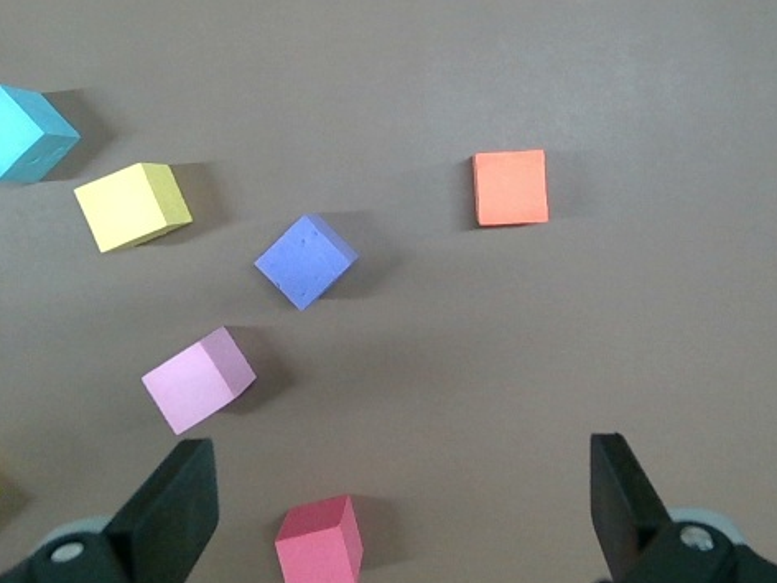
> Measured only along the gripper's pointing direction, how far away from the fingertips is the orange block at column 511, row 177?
39 cm.
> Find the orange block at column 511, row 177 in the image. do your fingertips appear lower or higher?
In the image, the fingertips appear lower than the orange block at column 511, row 177.
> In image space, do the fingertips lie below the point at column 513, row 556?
No.
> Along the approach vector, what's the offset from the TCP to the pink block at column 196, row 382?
Approximately 37 cm.
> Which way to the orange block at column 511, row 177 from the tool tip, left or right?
I'd say right.
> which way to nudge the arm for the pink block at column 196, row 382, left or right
From what I can see, left.
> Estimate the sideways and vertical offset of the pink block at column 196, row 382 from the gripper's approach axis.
Move the gripper 20 cm to the left and 13 cm down.
